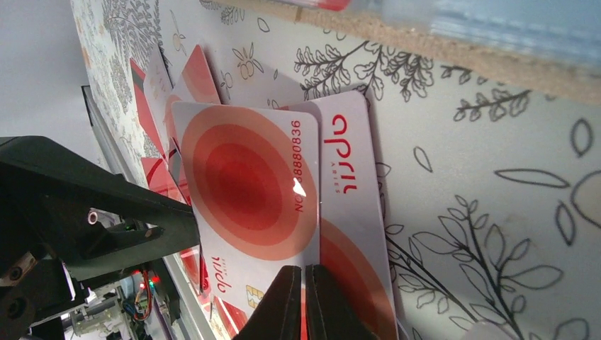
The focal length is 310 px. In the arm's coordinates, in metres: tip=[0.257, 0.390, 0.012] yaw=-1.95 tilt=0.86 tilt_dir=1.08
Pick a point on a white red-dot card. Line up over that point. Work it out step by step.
White red-dot card: at (247, 191)
Going straight down, the gripper lands at: (320, 273)
Gap right in the picture ≈ -0.024 m
Gap up in the picture ≈ 0.024 m
Picture right, in the arm's axes = (cos(yaw), sin(yaw)) = (cos(-1.95), sin(-1.95)) = (-0.370, -0.929)
Picture up, in the arm's axes = (-sin(yaw), cos(yaw)) = (0.929, -0.370)
Move = gap right × picture right + gap up × picture up = -0.024 × (-0.370, -0.929) + 0.024 × (0.929, -0.370) = (0.031, 0.013) m
Target = tip + move = (0.257, 0.390) + (0.031, 0.013) = (0.288, 0.403) m
Length of the move = √(0.031² + 0.013²) = 0.034 m
Lined up before moving (within 0.02 m)? 0.034 ≥ 0.02, so no
